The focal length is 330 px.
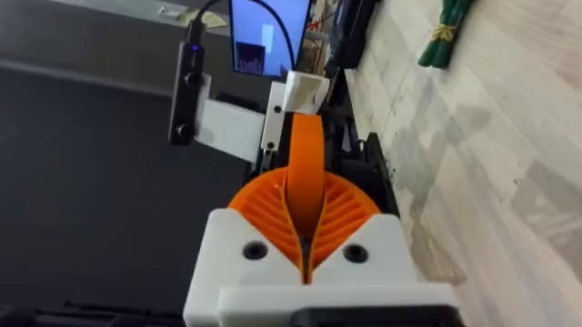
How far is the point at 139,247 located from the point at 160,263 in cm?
20.3

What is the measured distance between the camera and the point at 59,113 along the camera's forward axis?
3.104m

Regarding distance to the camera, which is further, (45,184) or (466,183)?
(45,184)

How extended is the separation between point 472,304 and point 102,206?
2.763m

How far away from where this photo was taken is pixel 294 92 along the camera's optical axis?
0.310 metres

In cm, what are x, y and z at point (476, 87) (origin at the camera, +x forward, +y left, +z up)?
(32.5, -17.8, 6.9)

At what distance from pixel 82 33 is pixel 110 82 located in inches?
20.32

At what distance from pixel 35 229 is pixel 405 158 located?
105.41 inches

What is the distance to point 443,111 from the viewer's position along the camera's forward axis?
37.9cm

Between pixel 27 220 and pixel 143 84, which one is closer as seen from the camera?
pixel 27 220

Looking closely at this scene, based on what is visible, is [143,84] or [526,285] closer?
[526,285]

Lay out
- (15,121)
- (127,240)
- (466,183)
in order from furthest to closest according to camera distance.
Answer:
(15,121) → (127,240) → (466,183)

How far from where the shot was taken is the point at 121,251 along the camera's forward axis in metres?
2.283

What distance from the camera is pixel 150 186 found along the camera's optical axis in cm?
276.9

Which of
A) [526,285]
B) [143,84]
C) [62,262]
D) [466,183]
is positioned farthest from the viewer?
[143,84]

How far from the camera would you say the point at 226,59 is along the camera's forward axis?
136.07 inches

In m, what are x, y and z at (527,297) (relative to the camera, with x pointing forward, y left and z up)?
(0.230, -0.161, -0.096)

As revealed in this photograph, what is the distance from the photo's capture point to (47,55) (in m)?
3.337

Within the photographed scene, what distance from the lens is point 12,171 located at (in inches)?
100.63

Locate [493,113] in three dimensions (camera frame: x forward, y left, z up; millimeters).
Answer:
(296, -176, 40)

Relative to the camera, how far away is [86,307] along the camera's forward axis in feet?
5.745

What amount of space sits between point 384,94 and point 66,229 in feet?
8.302

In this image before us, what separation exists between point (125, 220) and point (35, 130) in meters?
1.297
